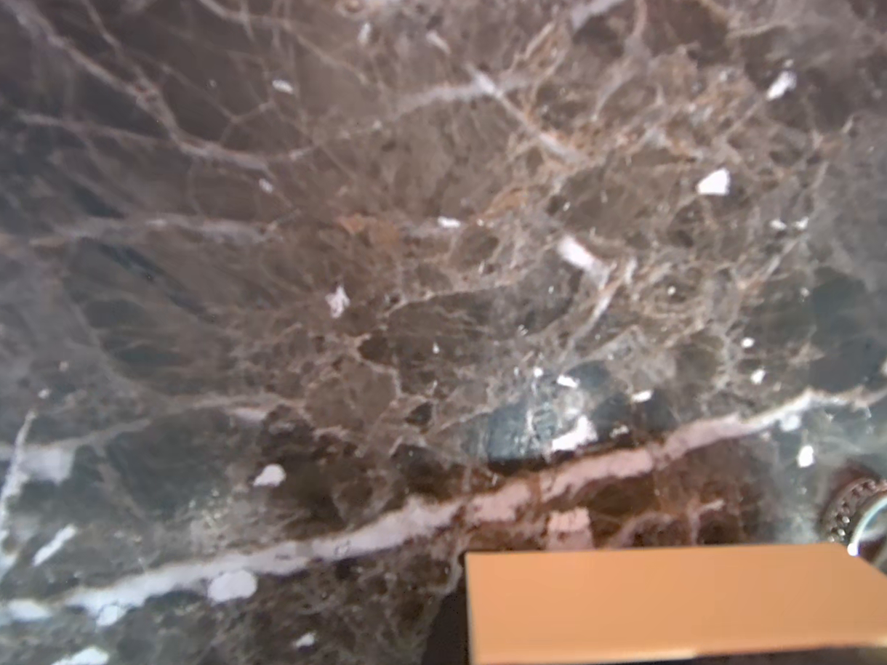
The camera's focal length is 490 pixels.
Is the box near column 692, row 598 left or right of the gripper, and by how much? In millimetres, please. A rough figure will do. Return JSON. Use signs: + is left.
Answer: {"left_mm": -37}
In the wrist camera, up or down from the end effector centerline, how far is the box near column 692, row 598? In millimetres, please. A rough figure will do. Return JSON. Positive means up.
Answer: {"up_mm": 15}
